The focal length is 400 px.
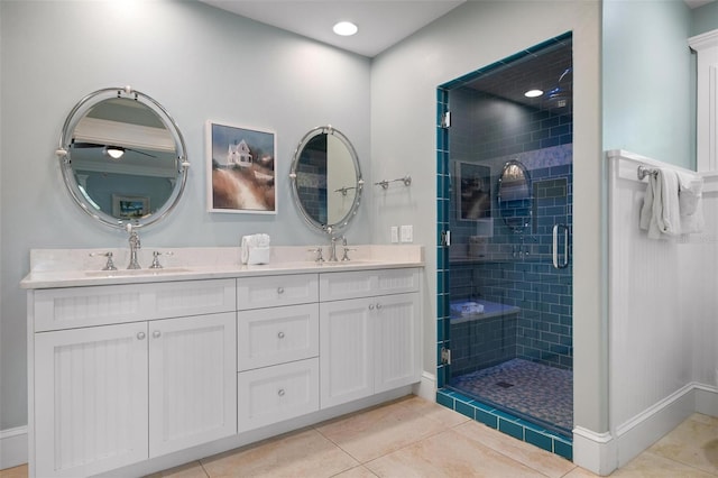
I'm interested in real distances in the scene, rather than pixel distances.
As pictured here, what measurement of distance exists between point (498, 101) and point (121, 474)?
9.56ft

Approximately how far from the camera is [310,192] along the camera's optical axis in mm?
2871

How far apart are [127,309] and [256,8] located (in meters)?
1.95

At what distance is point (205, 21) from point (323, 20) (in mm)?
738

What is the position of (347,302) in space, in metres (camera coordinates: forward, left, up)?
(2.37, 0.07, -0.37)

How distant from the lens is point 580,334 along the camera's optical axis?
1.92m

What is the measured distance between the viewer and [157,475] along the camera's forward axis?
184 centimetres

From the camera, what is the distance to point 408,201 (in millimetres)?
2867

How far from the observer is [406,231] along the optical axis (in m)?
2.87

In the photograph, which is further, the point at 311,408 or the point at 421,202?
the point at 421,202

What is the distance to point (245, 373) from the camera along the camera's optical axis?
1981mm

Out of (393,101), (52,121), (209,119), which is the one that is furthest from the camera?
(393,101)

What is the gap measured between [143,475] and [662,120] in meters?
3.28

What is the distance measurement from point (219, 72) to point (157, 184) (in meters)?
0.81

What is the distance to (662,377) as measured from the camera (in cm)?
223

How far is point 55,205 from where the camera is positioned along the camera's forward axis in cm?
203

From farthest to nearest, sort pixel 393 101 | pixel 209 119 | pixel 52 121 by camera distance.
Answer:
pixel 393 101
pixel 209 119
pixel 52 121

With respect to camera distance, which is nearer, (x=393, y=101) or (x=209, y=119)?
(x=209, y=119)

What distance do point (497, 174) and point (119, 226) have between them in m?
2.32

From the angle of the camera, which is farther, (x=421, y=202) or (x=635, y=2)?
(x=421, y=202)

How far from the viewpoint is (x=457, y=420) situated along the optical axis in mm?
2400

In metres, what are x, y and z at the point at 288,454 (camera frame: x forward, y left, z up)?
(2.02, 0.35, -1.09)

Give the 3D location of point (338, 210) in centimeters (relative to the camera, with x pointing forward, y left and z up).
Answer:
(300, 16, 21)
